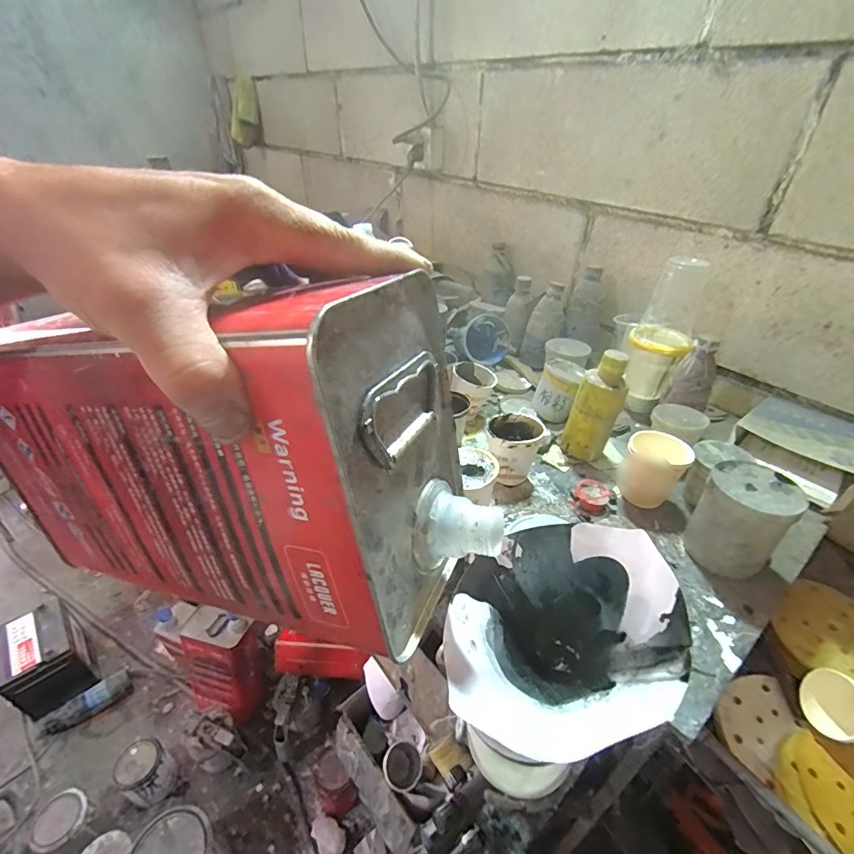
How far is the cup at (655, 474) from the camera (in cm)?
56.1
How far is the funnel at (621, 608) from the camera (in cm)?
24.2
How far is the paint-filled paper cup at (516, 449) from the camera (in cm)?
60.2
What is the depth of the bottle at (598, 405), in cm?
60.9
